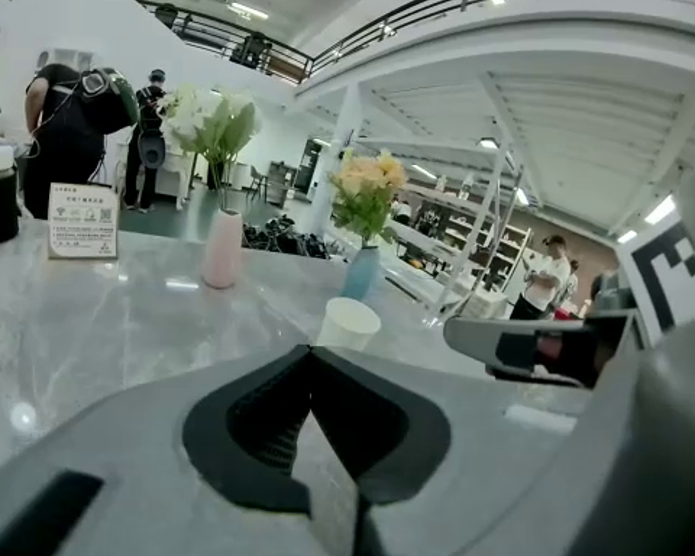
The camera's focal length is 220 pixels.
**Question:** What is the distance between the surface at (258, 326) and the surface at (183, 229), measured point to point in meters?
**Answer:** 2.40 m

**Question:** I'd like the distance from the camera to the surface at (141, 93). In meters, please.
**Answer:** 1.12 m

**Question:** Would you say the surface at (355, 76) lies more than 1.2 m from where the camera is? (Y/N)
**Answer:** Y

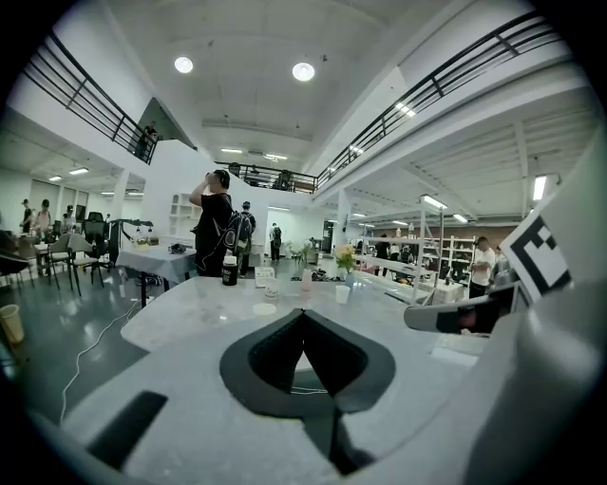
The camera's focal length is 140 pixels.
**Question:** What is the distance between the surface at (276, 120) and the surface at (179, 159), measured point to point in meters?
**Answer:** 3.91 m

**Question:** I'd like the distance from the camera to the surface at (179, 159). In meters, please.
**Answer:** 2.94 m

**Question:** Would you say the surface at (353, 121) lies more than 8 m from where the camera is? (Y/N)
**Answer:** N

